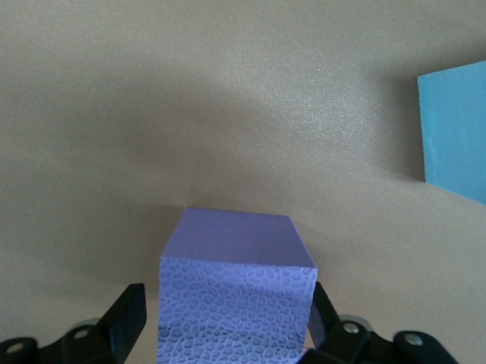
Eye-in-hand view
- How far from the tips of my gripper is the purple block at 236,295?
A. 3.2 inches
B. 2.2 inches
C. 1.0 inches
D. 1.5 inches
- B
